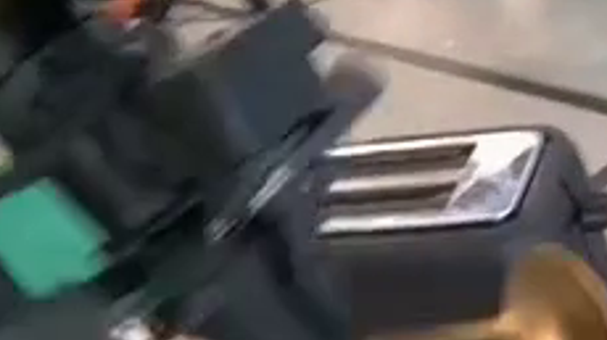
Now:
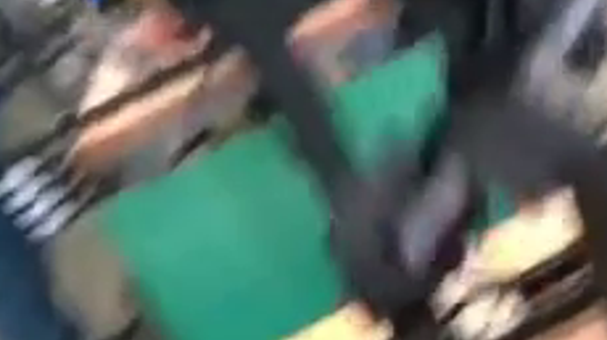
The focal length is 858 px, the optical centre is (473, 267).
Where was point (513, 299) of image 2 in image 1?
out of view
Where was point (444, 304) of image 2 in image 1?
out of view
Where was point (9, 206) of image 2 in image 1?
out of view
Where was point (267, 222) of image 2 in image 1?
out of view
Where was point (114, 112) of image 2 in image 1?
out of view
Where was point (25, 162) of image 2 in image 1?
out of view
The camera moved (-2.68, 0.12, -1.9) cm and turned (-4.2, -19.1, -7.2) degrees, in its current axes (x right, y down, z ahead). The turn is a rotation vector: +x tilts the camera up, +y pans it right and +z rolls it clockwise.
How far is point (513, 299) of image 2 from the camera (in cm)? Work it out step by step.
Match in image 1: out of view, so can't triangulate
Depth by eye ≈ 78.9 cm
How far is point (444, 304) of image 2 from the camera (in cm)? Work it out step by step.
Match in image 1: out of view, so can't triangulate
Depth by eye ≈ 78.9 cm
